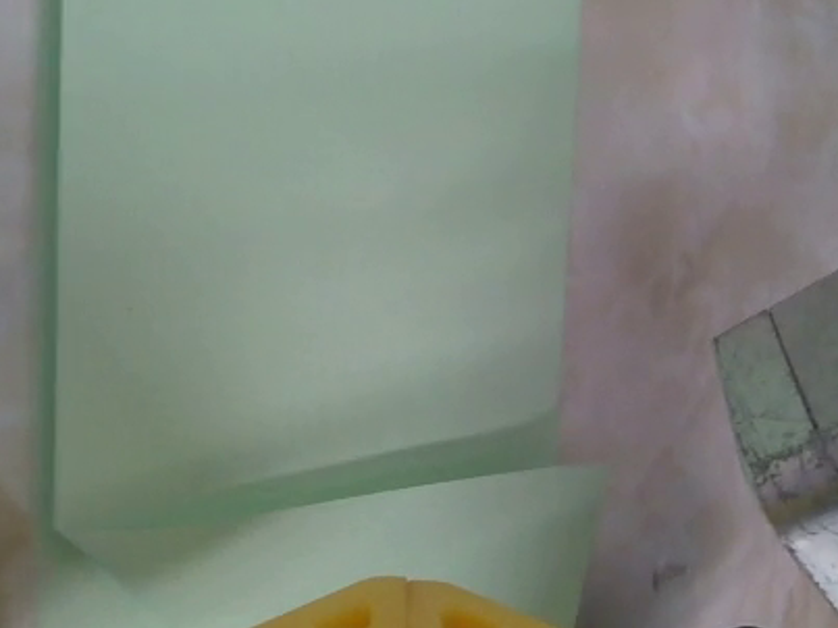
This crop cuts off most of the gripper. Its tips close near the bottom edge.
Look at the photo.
fingertip plane to the pale-green paper sheet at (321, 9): 2.2 inches.
the pale-green paper sheet horizontal side vs hand: Left.
wrist image vertical delta from the tool axis to the pale-green paper sheet: 2.4 inches up.
